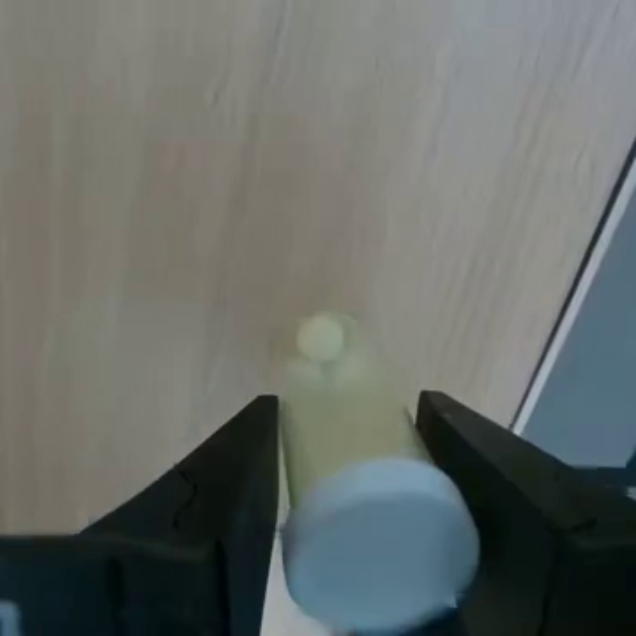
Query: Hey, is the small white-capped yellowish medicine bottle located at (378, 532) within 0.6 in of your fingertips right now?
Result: no
